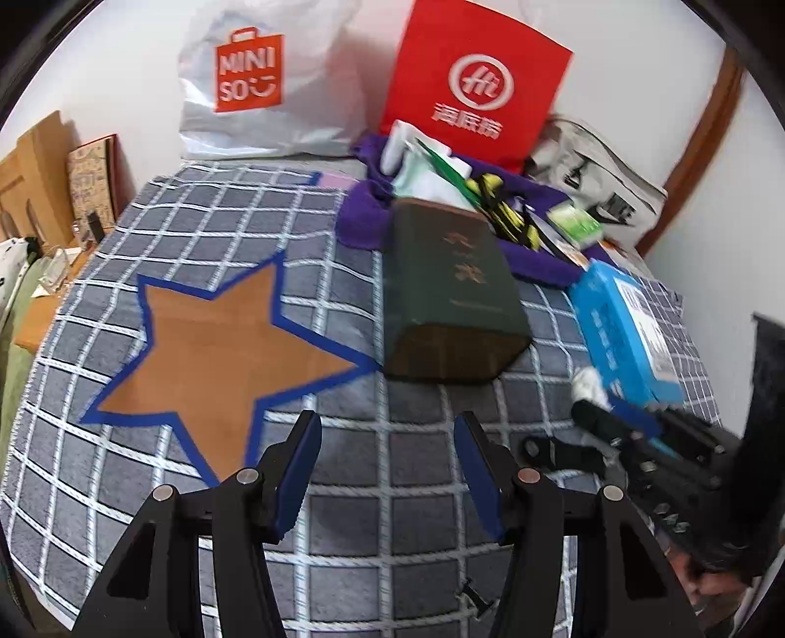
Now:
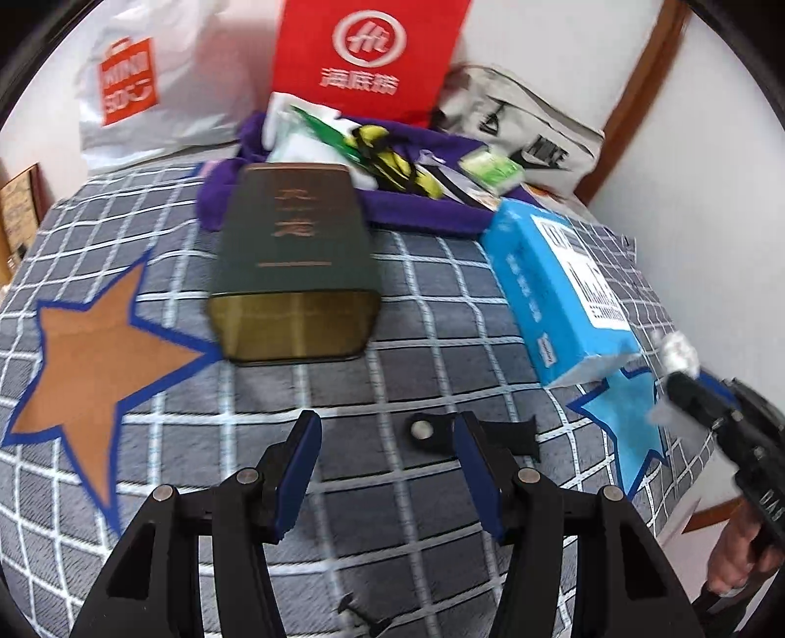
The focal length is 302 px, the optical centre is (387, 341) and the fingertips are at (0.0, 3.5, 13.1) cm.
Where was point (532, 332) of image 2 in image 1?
[606, 377]
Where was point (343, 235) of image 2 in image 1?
[504, 286]
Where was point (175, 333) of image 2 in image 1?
[329, 342]
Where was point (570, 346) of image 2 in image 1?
[638, 393]
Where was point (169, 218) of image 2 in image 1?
[295, 223]
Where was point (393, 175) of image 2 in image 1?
[508, 226]
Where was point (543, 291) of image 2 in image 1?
[621, 345]
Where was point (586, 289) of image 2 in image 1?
[651, 346]
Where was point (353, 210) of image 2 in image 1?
[505, 264]
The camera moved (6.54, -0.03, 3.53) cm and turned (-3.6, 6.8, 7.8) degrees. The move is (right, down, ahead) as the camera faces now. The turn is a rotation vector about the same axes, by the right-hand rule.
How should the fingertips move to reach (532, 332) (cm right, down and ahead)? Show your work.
Match in image 1: (606, 377)
Lens distortion: too large to triangulate
Estimated depth ≈ 21.1 cm
Right of the camera ≈ 11.0 cm
Down from the camera ≈ -0.6 cm
Offset = (right, down, depth) − fingertips = (11.0, -0.6, 21.1) − (0.0, 3.5, 13.1) = (11.0, -4.1, 8.0) cm
Is that point where the fingertips would close? no
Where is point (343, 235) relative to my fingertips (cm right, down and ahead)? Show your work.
Match in image 1: (504, 286)
Lens distortion: too large to triangulate
Estimated depth ≈ 13.9 cm
Right of the camera ≈ -2.1 cm
Down from the camera ≈ -5.1 cm
Offset = (right, down, depth) − fingertips = (-2.1, -5.1, 13.9) − (0.0, 3.5, 13.1) = (-2.1, -8.6, 0.8) cm
Is that point where the fingertips would close? no
